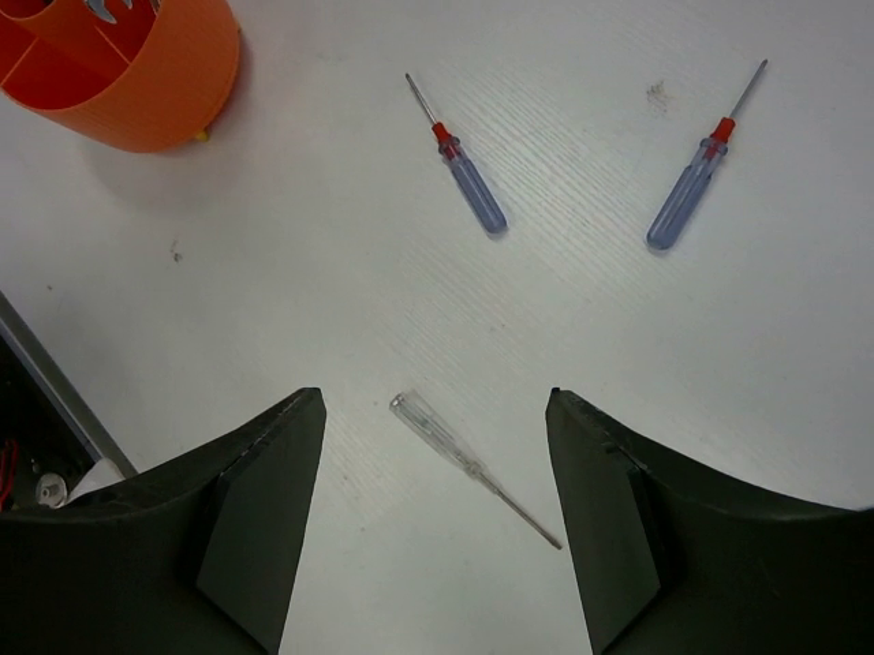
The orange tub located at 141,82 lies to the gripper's left.
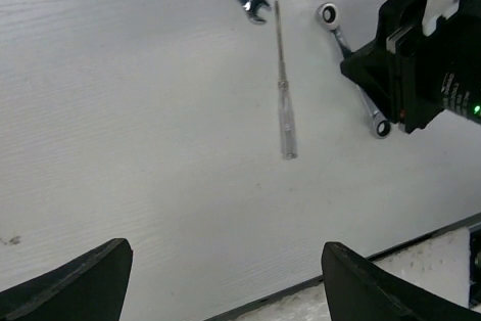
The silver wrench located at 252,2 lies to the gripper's right.
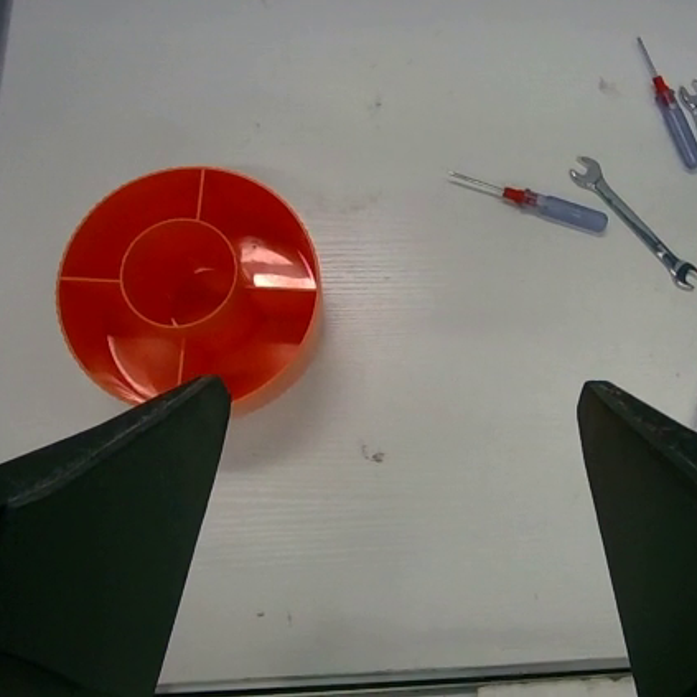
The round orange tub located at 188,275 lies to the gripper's left.
